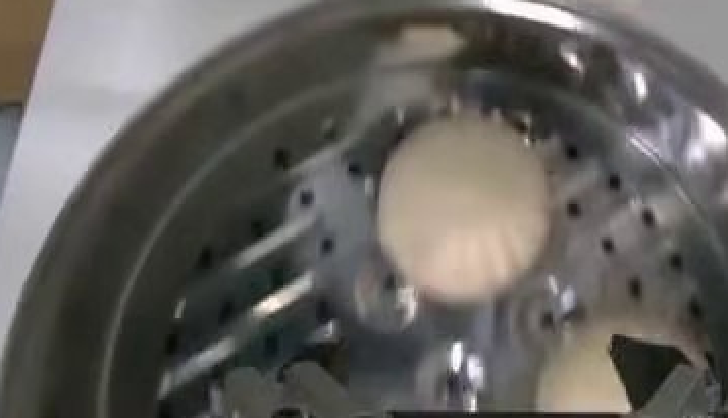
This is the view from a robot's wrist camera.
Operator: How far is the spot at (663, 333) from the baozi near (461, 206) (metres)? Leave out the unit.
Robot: 0.109
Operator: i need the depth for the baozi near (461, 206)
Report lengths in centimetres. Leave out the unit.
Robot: 26.6
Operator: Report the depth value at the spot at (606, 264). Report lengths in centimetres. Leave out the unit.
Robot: 29.7
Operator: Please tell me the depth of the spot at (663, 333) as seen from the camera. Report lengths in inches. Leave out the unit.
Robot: 11.2
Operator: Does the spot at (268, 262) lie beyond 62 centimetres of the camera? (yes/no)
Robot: no
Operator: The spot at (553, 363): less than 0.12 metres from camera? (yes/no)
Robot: no
